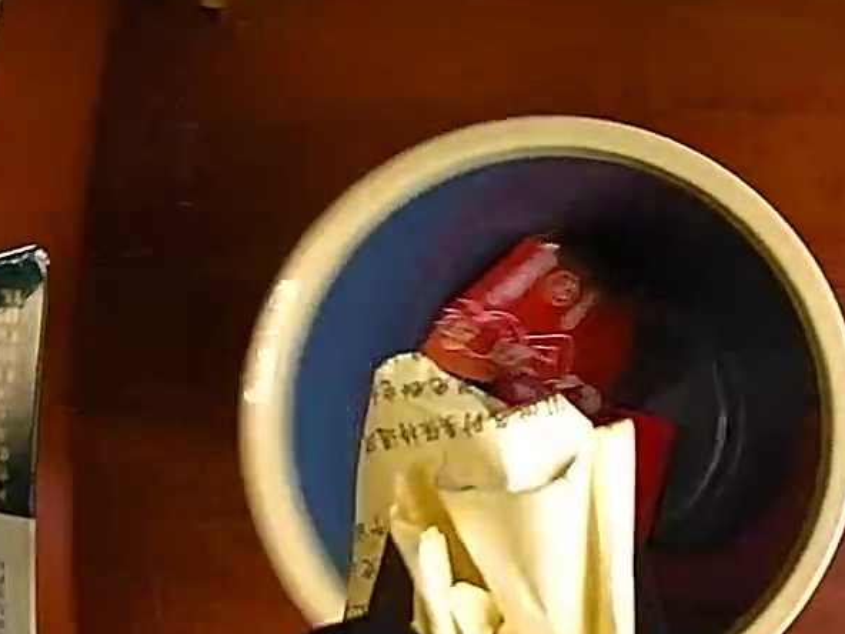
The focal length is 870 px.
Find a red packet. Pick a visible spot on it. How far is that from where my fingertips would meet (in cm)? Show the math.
Where the fingertips would meet: pixel (518, 564), depth ≈ 12.9 cm
Red packet: pixel (534, 326), depth ≈ 48.4 cm
Forward = object depth - fingertip depth = 48.4 - 12.9 = 35.5 cm
Right of the fingertips ≈ 1.2 cm
Down from the fingertips ≈ -3.6 cm
Distance = √(forward² + right² + down²) = √(35.5² + 1.2² + (-3.6)²) = 35.7 cm
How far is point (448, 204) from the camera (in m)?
0.39
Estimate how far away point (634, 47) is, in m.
0.58
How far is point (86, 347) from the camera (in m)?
0.63
